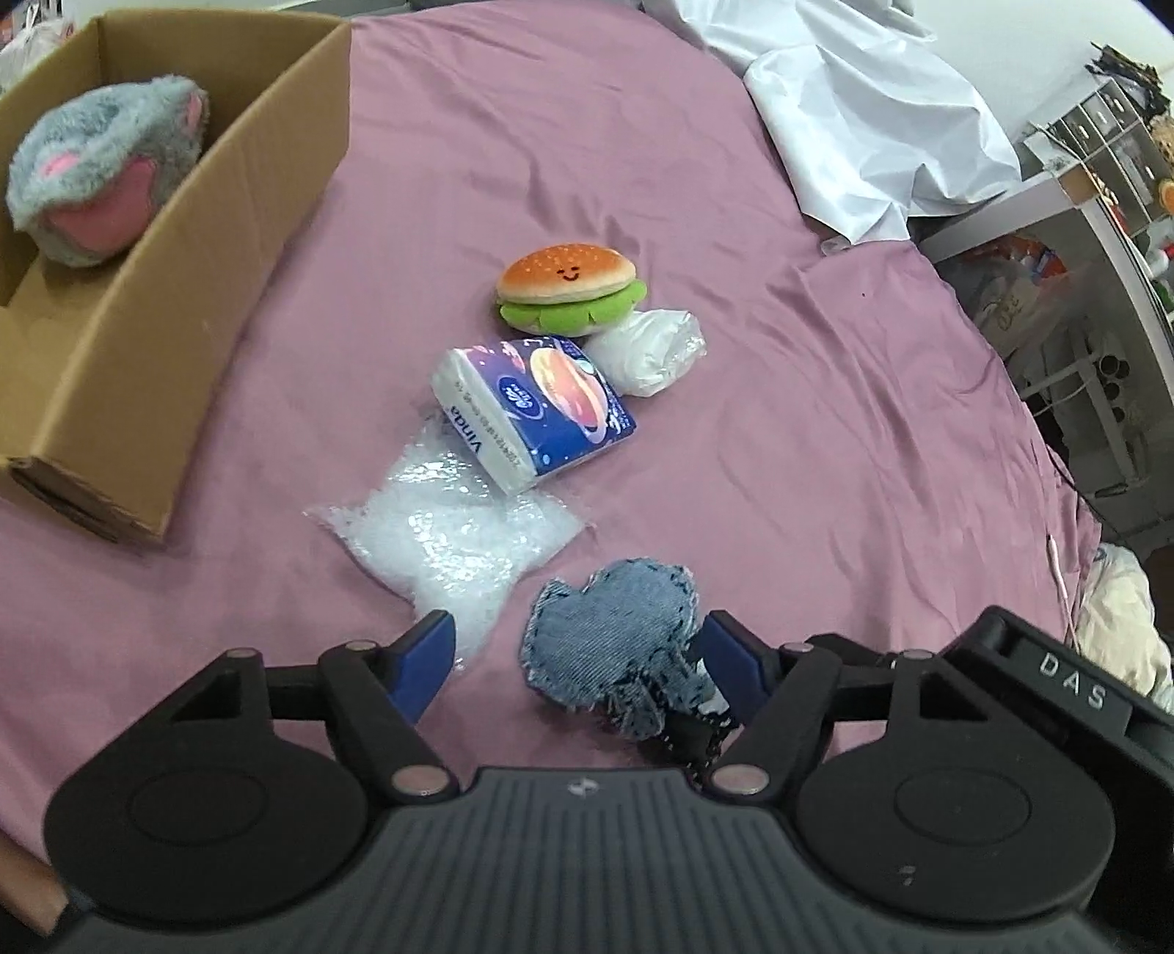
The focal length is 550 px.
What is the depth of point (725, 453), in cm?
24.0
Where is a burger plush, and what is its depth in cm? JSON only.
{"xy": [564, 289], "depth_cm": 20.0}
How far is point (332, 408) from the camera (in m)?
0.185
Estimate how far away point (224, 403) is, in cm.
17.1
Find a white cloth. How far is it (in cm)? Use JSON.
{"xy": [882, 133], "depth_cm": 46.1}
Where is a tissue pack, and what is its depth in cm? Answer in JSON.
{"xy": [532, 405], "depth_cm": 17.1}
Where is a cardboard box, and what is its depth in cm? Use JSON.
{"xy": [152, 319], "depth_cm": 10.3}
